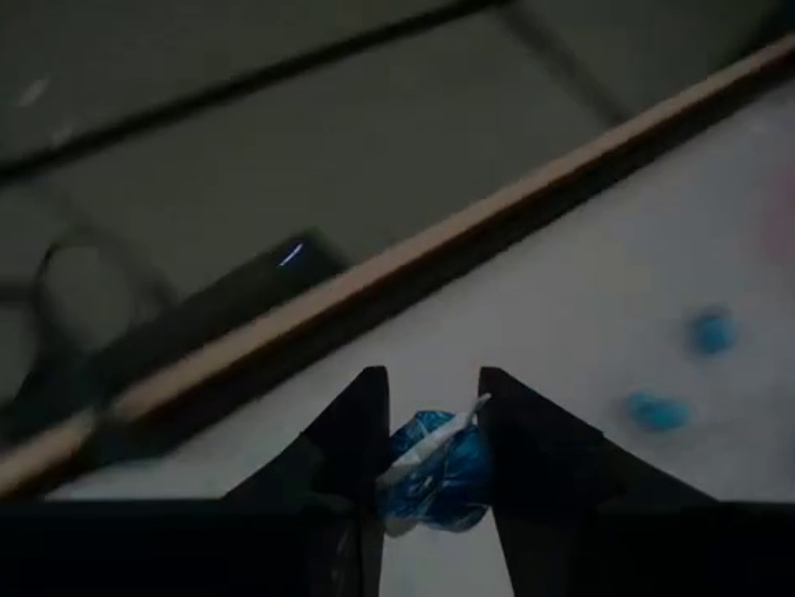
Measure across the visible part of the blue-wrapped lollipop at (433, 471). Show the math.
Real size ≈ 1.9 cm
Edges: (432, 411), (435, 527)
Size in the image = √((435 − 432)² + (527 − 411)²) = 116 px
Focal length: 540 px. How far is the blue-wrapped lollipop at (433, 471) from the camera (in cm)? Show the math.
Depth = focal length × real size ÷ size in the image = 540 × 1.9 ÷ 116 = 8.8 cm
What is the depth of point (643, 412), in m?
0.331
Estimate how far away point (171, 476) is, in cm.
28.1
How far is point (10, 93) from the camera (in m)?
1.401
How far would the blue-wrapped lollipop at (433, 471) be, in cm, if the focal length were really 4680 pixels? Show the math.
Depth = focal length × real size ÷ size in the image = 4680 × 1.9 ÷ 116 = 76.7 cm
